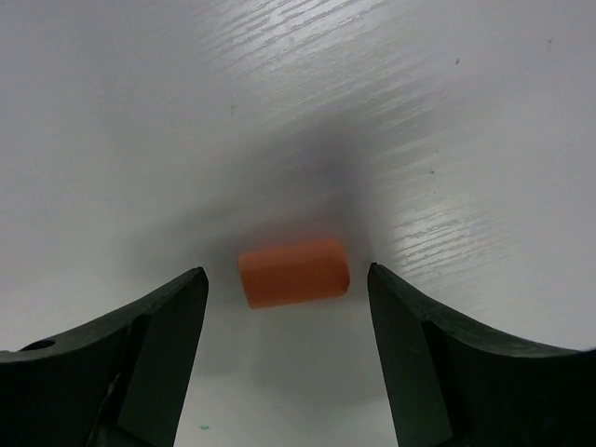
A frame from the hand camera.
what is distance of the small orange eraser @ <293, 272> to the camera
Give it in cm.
Approximately 14.3 cm
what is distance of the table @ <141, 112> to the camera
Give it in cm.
Approximately 14.0 cm
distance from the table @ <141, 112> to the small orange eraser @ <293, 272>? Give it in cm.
Approximately 8.5 cm
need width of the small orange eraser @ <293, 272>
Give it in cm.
Approximately 2.4 cm
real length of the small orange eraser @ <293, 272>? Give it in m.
Approximately 0.043 m
